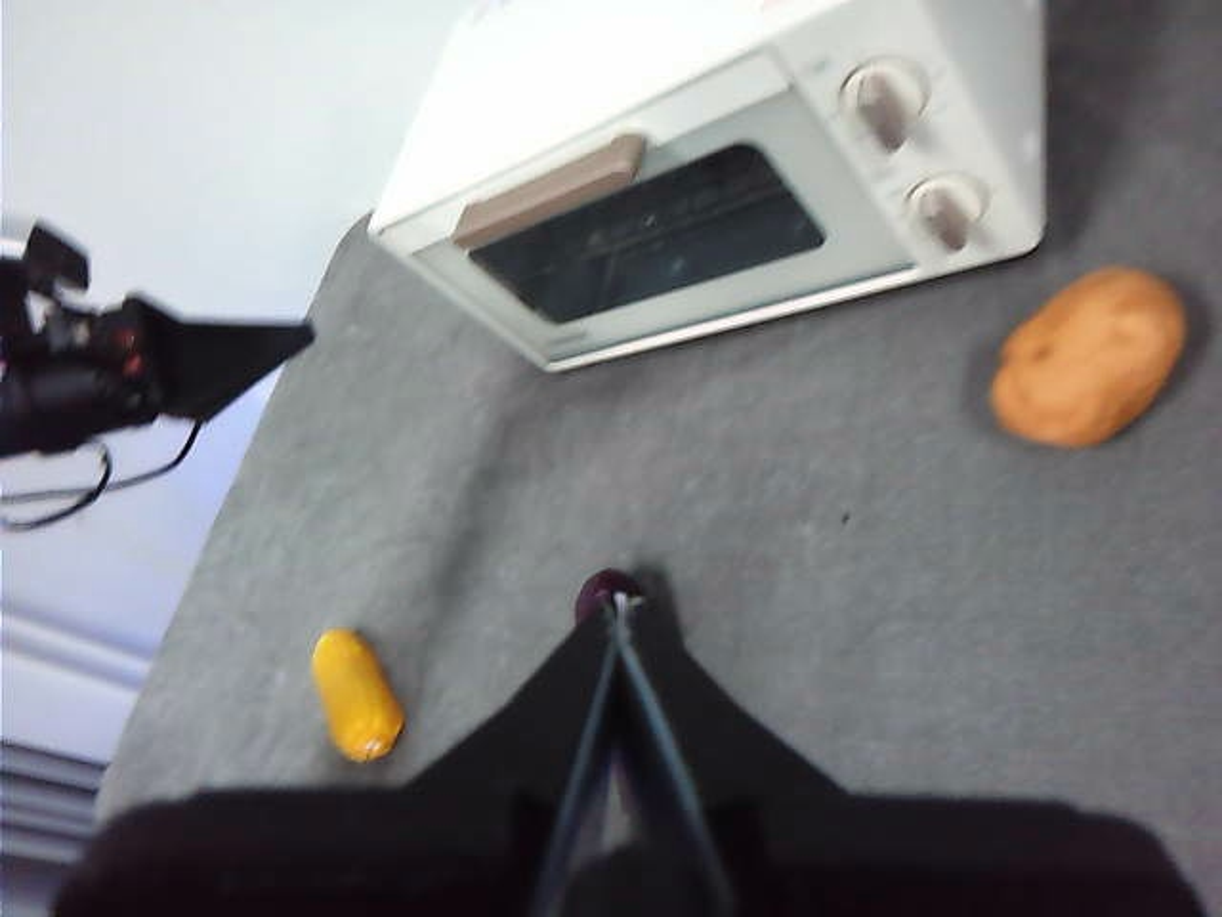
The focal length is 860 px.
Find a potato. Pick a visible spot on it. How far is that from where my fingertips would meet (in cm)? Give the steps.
Where the fingertips would meet: at (625, 622), depth ≈ 13.4 cm
Potato: at (1089, 356), depth ≈ 38.0 cm
Forward = object depth - fingertip depth = 38.0 - 13.4 = 24.6 cm
Right of the fingertips ≈ 20.3 cm
Down from the fingertips ≈ -7.0 cm
Total distance = √(forward² + right² + down²) = √(24.6² + 20.3² + (-7.0)²) = 32.7 cm
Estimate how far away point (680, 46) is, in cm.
41.4
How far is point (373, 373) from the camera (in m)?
0.91
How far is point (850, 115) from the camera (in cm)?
39.8
